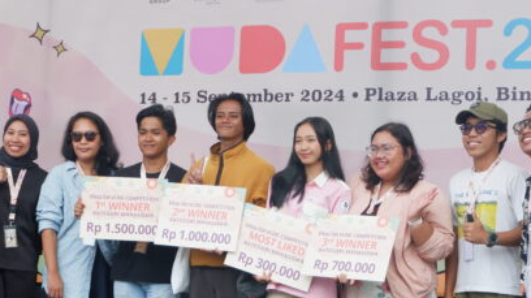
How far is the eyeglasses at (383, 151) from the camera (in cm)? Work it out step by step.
Opposite edges: (366, 151), (395, 150)
Physical span ≈ 13.4 cm
Span in the image = √((395 − 366)² + (151 − 150)²) = 29 px
Focal length ≈ 1410 px
Depth = focal length × physical span ÷ span in the image = 1410 × 13.4 ÷ 29 = 651.5 cm
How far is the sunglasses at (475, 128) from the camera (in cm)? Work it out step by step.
Opposite edges: (459, 130), (497, 126)
Physical span ≈ 17.2 cm
Span in the image = √((497 − 459)² + (130 − 126)²) = 38 px
Depth = focal length × physical span ÷ span in the image = 1410 × 17.2 ÷ 38 = 638.2 cm
